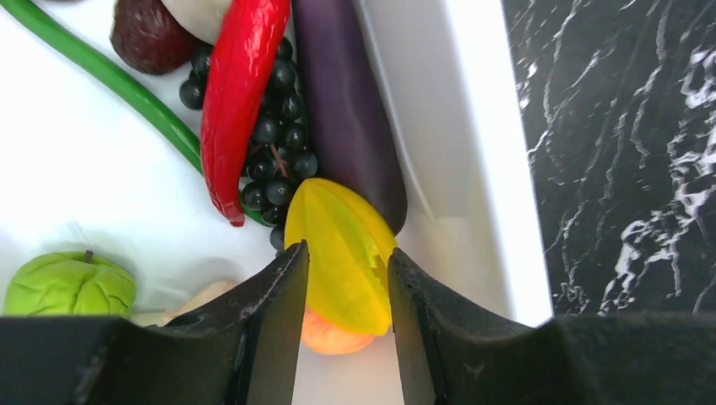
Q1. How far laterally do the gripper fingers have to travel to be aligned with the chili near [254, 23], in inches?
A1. 1.8 inches left.

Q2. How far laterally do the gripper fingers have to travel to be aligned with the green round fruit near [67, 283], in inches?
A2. 6.5 inches left.

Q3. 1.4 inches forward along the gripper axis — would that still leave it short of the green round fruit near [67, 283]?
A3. no

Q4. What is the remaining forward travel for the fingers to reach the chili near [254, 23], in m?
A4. Looks like 0.100 meters.

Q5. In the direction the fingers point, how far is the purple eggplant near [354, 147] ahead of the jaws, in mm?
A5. About 83 millimeters.

